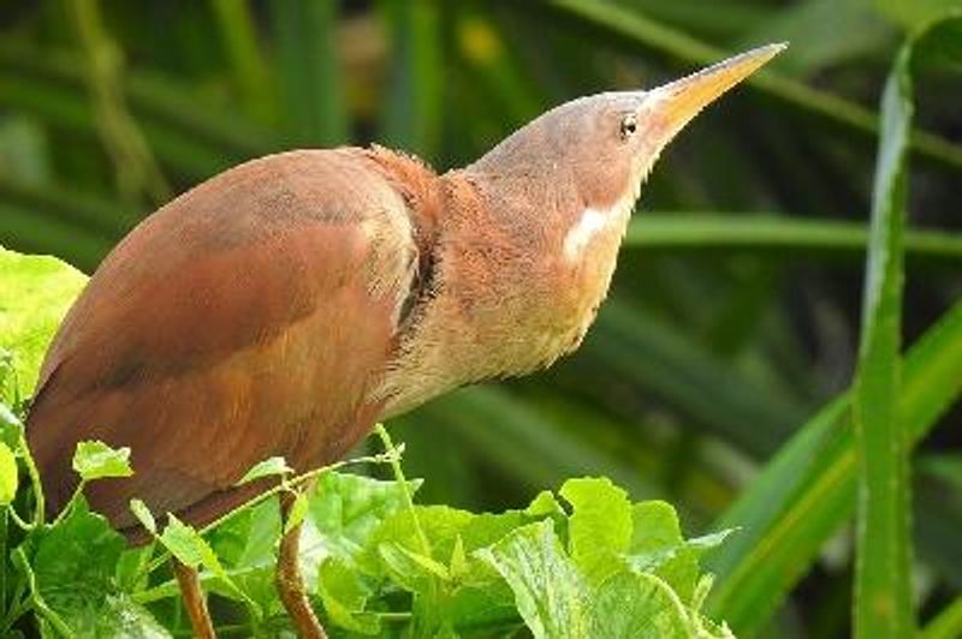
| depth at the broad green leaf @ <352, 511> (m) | 1.3 |
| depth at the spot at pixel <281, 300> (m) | 1.4 |
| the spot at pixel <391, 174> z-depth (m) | 1.4 |
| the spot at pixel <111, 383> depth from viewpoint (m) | 1.3 |
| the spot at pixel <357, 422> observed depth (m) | 1.4 |
